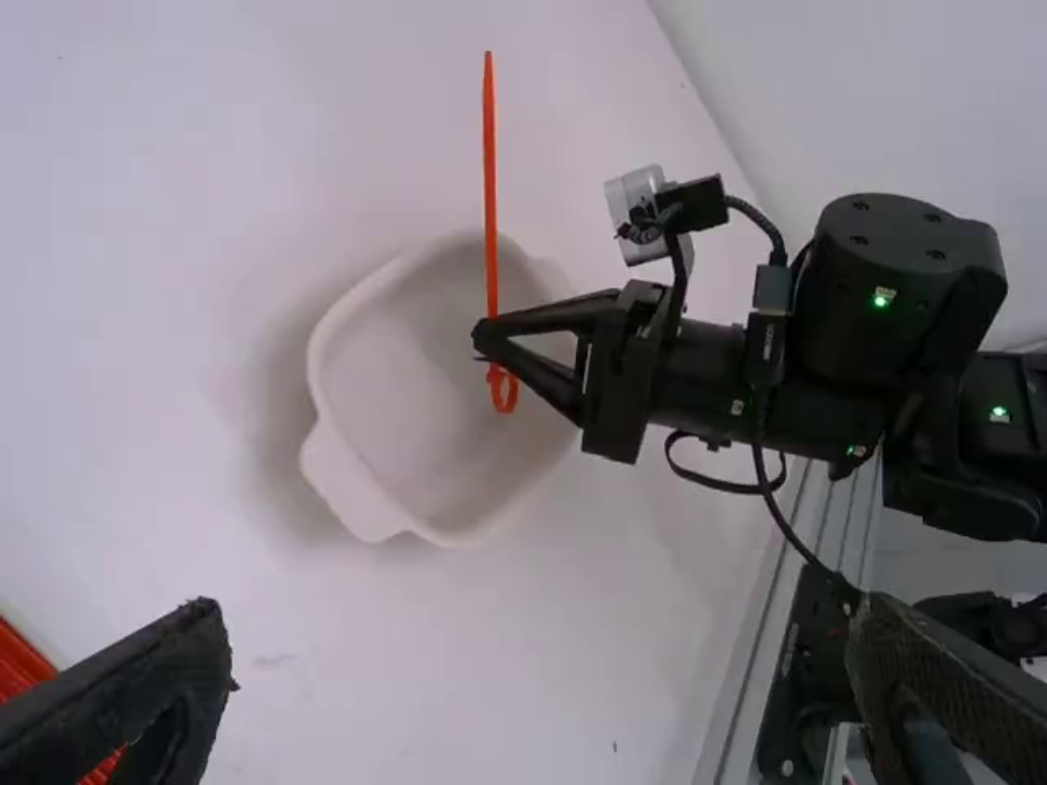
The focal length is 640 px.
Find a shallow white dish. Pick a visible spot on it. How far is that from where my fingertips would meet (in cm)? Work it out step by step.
Where the fingertips would meet: at (540, 630), depth ≈ 9.5 cm
Shallow white dish: at (409, 450), depth ≈ 36.0 cm
Forward = object depth - fingertip depth = 36.0 - 9.5 = 26.5 cm
Right of the fingertips ≈ -7.2 cm
Down from the fingertips ≈ -0.5 cm
Straight-line distance = √(forward² + right² + down²) = √(26.5² + (-7.2)² + (-0.5)²) = 27.5 cm
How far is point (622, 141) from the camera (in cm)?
65.2
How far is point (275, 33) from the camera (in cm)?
38.3
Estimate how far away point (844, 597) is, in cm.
56.5
